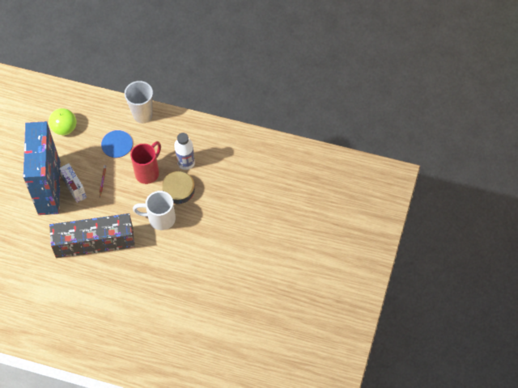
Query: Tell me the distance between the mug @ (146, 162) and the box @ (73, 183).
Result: ~0.7ft
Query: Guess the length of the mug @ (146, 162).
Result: ~0.4ft
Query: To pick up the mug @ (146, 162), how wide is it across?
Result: ~0.2ft
